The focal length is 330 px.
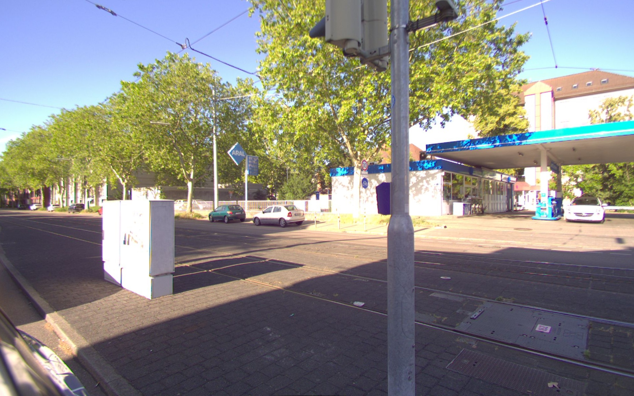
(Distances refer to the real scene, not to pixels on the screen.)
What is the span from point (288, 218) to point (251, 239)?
341 inches

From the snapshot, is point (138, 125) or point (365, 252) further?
point (138, 125)

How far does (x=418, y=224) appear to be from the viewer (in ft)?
60.4

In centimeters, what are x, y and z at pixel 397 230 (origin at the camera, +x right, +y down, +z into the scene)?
(446, 172, 1715)

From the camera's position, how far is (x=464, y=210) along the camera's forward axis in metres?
23.4

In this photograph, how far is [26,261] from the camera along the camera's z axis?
316 inches

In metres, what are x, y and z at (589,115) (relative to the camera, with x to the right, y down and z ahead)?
(38.65, -11.11, 45.91)

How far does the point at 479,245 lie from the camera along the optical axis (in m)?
11.2

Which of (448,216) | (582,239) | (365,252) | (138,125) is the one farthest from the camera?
(138,125)

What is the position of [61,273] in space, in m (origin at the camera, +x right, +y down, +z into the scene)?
(-5.02, 1.49, 6.61)

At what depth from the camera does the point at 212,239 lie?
497 inches

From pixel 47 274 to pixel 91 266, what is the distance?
31.7 inches

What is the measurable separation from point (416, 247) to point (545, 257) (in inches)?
127

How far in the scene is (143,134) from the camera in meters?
28.2

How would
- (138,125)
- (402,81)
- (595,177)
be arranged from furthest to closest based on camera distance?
(595,177) > (138,125) > (402,81)

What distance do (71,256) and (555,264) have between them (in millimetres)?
11571

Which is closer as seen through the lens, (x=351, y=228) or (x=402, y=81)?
(x=402, y=81)

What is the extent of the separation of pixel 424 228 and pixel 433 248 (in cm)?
833

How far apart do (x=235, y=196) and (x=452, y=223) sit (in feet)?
134

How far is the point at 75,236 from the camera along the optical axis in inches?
561

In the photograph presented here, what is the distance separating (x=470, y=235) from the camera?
14.7 metres

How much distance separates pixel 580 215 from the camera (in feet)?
61.3

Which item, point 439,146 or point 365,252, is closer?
point 365,252
